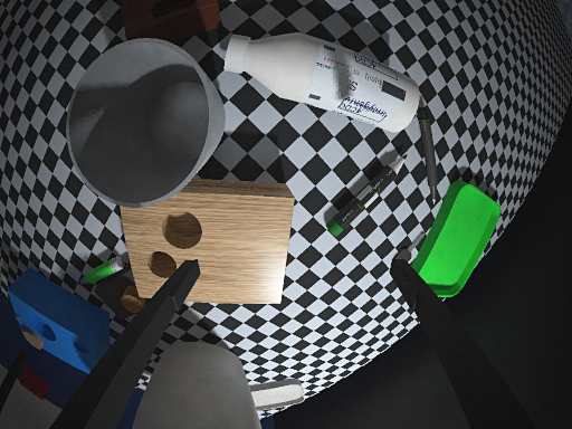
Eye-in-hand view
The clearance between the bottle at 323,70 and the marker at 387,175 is 1.5 inches.
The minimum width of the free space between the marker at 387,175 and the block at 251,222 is 1.8 inches.
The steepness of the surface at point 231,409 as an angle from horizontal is 83 deg.
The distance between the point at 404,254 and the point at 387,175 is 4.8 inches.
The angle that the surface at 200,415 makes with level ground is 84 deg.
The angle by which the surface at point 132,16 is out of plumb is 90 deg.
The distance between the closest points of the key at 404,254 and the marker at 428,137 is 1.7 inches.
